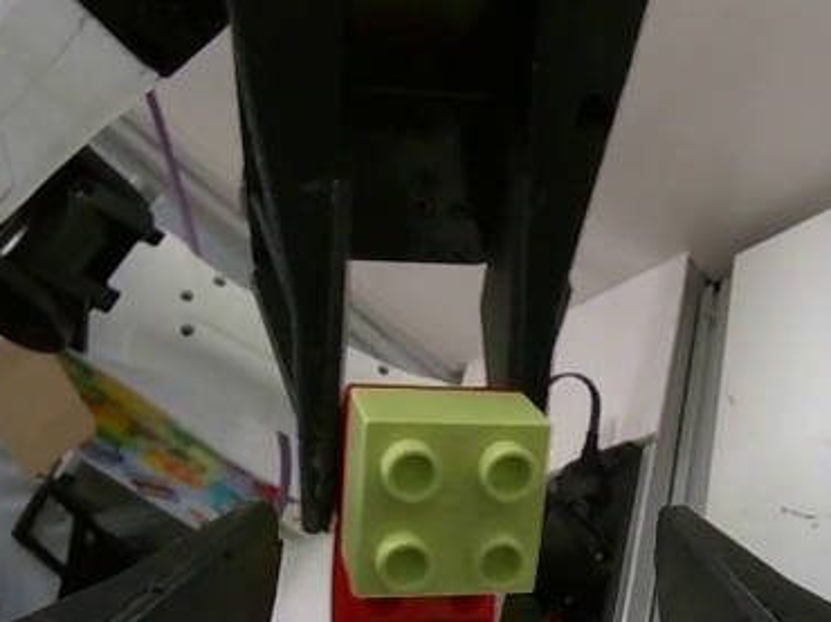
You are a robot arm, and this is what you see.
the small yellow-green plastic brick seen at (445,463) depth value (mm) = 142
